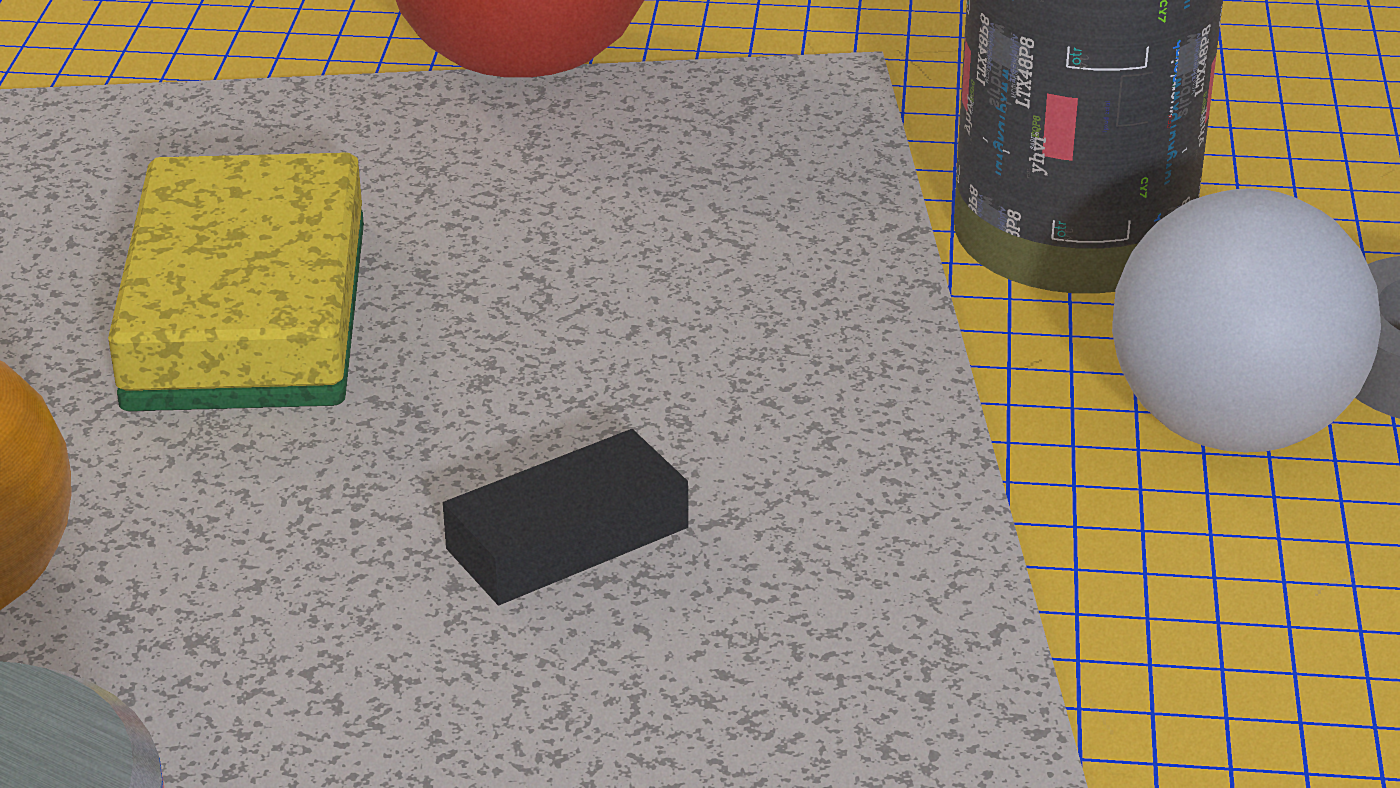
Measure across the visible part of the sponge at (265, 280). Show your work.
True span ≈ 6.3 cm
Endpoints: (120, 284), (357, 278)
Span in the image = √((357 − 120)² + (284 − 278)²) = 237 px
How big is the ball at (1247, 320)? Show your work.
True span ≈ 6.5 cm
Endpoints: (1113, 320), (1380, 320)
Span in the image = 1380 − 1113 = 267 px
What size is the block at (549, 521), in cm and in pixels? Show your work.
True span ≈ 5.8 cm
Endpoints: (456, 559), (677, 471)
Span in the image = √((677 − 456)² + (559 − 471)²) = 238 px
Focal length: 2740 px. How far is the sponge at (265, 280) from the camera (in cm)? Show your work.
Depth = focal length × true span ÷ span in the image = 2740 × 6.3 ÷ 237 = 72.8 cm
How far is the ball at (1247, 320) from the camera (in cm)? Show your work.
Depth = focal length × true span ÷ span in the image = 2740 × 6.5 ÷ 267 = 66.7 cm
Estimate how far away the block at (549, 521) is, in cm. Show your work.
Depth = focal length × true span ÷ span in the image = 2740 × 5.8 ÷ 238 = 66.8 cm
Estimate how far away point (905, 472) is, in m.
0.69
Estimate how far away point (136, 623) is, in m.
0.65
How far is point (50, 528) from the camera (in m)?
0.63
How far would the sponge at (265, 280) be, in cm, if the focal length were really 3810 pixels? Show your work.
Depth = focal length × true span ÷ span in the image = 3810 × 6.3 ÷ 237 = 101.3 cm
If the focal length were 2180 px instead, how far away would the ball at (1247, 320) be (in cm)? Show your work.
Depth = focal length × true span ÷ span in the image = 2180 × 6.5 ÷ 267 = 53.1 cm
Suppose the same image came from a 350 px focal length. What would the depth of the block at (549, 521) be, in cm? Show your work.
Depth = focal length × true span ÷ span in the image = 350 × 5.8 ÷ 238 = 8.5 cm
